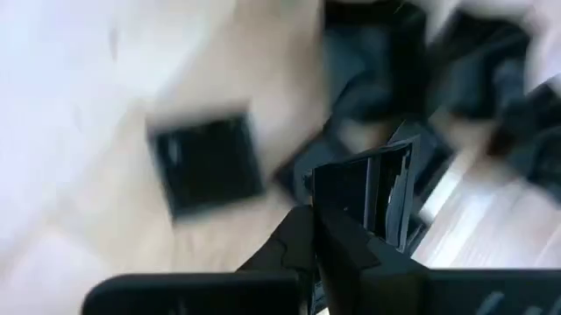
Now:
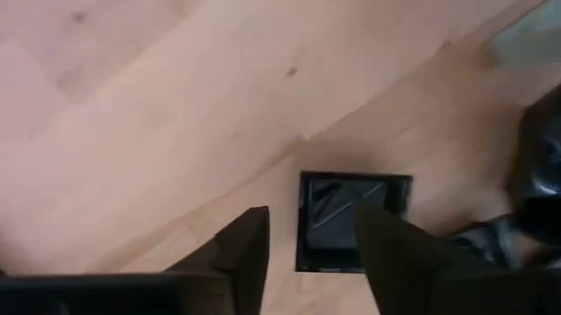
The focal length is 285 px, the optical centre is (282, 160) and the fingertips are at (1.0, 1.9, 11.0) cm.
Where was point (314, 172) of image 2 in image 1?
[166, 128]
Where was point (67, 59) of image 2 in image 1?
out of view
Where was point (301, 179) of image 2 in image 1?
[158, 138]
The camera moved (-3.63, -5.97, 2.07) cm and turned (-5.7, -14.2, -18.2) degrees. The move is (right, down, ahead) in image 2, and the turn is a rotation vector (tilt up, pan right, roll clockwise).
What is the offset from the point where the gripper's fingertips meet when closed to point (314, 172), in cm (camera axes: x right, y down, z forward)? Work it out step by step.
Match in image 1: (166, 128)
Lens distortion: small
Corrected for the turn = (166, 128) rotated by (5.7, 14.2, 18.2) degrees = (259, 79)
Shift in y = 79 − 172 = -93 px
Pixels from centre = 79 − 160 = -81 px
Depth = (focal length × move down − pixels from centre × move ahead) / shift = (285 × (-5.97) − (-81) × 2.07) / (-93) = (-1701.45 − (-167.67)) / (-93) = -1533.78 / (-93) = 16.5 cm
Right of the camera = (x − centre x) × depth / focal length = (314 − 282) × 16.5 / 285 = 1.9 cm
Down from the camera = (y − centre y) × depth / focal length = (172 − 160) × 16.5 / 285 = 0.7 cm
Offset = (right, down, depth) − fingertips = (1.9, 0.7, 16.5) − (1.0, 1.9, 11.0) = (0.9, -1.2, 5.5) cm
Is that point where the fingertips would close? no
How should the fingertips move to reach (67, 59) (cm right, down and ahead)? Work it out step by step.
Match in image 1: out of view, so can't triangulate
Estimated depth ≈ 15.6 cm
Right of the camera ≈ -12.0 cm
Down from the camera ≈ -5.6 cm
Offset = (right, down, depth) − fingertips = (-12.0, -5.6, 15.6) − (1.0, 1.9, 11.0) = (-13.0, -7.5, 4.6) cm
Is that point where the fingertips would close? no
